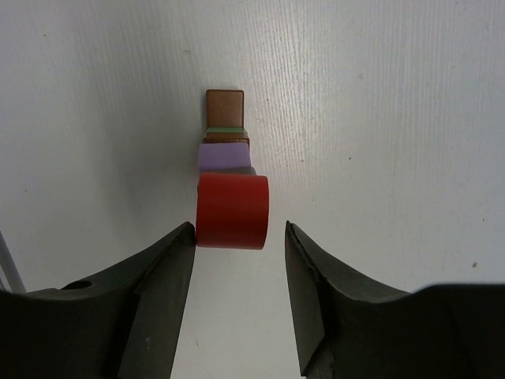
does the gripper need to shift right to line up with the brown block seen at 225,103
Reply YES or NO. NO
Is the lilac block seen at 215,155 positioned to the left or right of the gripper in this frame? left
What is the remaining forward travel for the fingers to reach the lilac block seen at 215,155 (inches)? ~2.0 inches
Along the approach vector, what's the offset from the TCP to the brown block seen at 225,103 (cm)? ~12.6 centimetres
